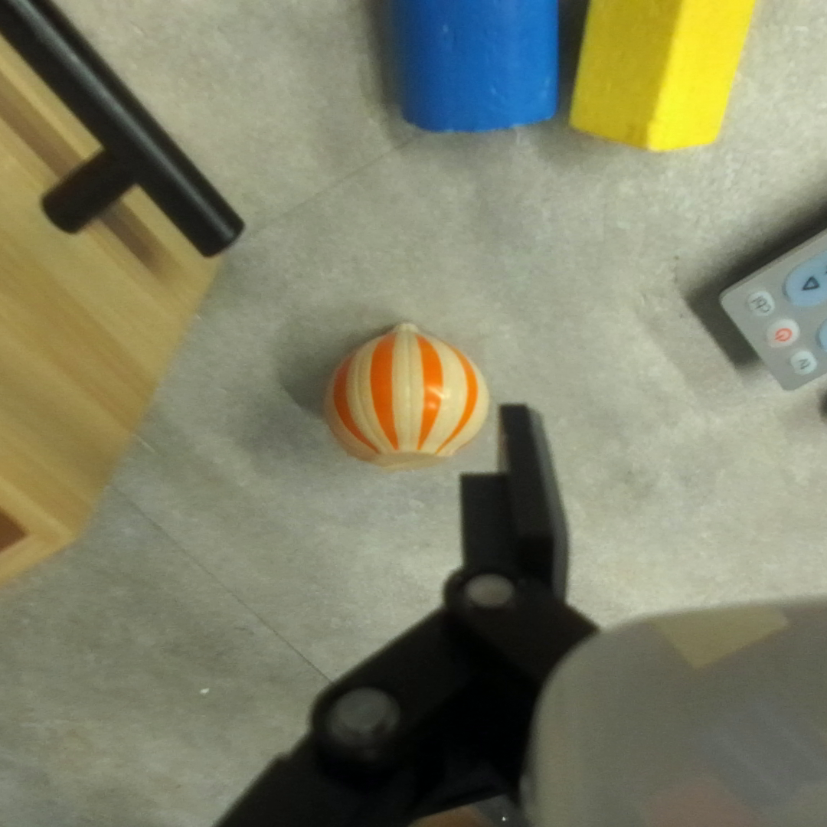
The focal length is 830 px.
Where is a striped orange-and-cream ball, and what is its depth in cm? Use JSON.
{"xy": [405, 403], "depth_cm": 25.6}
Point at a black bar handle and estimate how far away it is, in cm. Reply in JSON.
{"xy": [118, 132], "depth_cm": 17.0}
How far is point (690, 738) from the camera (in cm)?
7.0
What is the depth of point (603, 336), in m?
0.293
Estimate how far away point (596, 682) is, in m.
0.076
